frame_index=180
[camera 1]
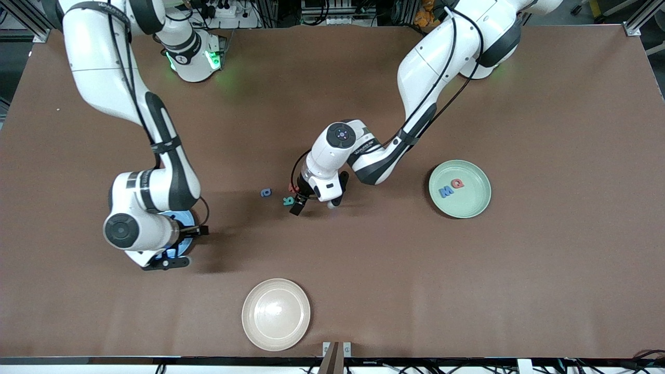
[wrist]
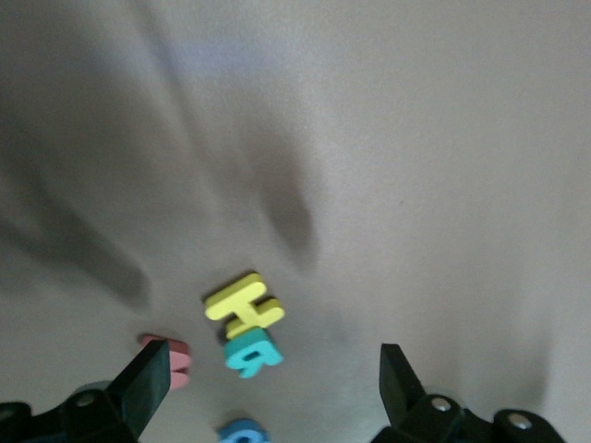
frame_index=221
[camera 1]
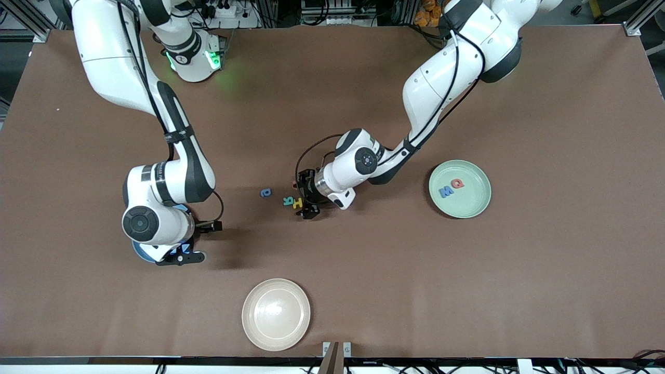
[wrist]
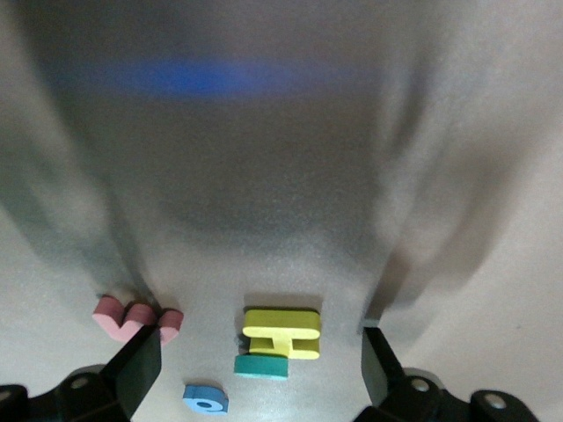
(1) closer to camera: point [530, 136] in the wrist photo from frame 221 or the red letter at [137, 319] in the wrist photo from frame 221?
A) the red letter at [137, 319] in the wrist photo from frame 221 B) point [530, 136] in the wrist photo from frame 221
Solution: B
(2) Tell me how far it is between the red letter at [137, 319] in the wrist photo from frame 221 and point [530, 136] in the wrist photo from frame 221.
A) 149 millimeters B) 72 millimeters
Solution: A
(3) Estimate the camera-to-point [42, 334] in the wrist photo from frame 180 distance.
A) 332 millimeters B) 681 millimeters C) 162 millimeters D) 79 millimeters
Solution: C
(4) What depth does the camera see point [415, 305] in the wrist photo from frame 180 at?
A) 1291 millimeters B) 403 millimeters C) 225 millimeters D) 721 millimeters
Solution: C
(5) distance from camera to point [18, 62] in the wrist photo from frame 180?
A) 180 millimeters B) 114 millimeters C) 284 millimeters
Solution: B
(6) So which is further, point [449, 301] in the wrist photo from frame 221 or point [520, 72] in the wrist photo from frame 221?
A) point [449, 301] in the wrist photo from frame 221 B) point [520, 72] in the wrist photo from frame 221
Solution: A
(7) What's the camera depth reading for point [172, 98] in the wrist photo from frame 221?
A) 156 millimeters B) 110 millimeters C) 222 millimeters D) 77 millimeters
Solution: D
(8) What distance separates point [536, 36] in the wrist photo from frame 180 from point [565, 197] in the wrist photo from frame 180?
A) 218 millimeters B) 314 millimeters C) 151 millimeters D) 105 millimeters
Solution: D
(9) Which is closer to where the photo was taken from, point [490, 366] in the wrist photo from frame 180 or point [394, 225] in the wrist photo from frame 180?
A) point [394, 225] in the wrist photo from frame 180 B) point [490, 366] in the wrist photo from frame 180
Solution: A
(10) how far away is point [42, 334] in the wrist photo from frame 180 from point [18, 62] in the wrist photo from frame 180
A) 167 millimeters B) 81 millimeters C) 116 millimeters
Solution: C
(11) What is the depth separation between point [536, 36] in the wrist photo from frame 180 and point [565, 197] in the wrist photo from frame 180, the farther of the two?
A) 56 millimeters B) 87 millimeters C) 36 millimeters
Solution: A
